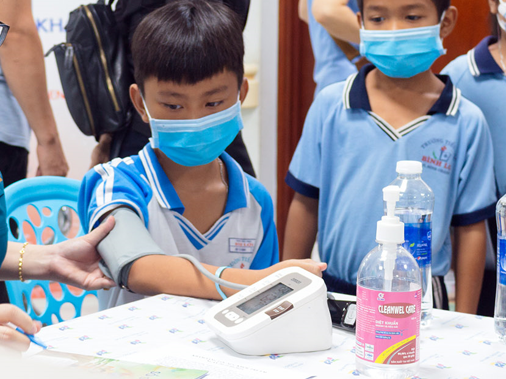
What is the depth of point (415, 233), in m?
1.285
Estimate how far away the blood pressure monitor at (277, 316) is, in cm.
115.9
